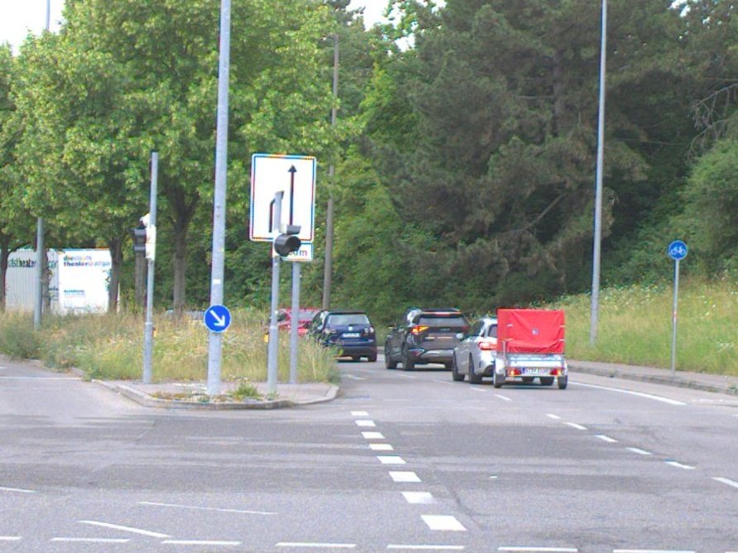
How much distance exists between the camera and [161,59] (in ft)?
206

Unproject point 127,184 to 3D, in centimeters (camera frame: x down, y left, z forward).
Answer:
(-198, 522, 6131)

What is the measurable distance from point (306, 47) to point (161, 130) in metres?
3.69

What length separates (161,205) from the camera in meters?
61.1

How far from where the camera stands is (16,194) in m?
79.1

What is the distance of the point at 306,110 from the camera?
206 feet

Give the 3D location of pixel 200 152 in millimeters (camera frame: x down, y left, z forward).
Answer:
(-2644, 3628, 60999)

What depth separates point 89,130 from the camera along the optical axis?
202 feet

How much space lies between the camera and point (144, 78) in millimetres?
61814

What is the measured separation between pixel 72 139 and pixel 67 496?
140ft

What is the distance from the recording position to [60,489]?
23.3 m

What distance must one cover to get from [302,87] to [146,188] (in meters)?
4.25

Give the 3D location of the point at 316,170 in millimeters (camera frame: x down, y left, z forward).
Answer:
(-1983, 976, 53558)

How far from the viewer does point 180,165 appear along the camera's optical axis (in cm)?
5227

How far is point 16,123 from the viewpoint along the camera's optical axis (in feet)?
257

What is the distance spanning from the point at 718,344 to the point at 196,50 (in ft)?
50.9
